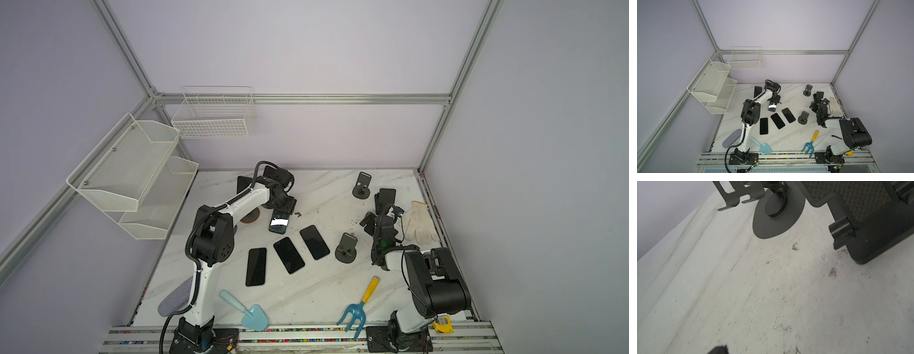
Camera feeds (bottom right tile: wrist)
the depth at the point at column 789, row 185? About 0.273 meters
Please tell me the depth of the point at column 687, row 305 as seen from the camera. About 0.323 meters
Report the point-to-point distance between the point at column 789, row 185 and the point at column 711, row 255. About 0.141 meters
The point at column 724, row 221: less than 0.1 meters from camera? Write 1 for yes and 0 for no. 0
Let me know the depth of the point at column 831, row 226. About 0.152 meters
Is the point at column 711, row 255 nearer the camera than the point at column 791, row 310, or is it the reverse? The point at column 791, row 310
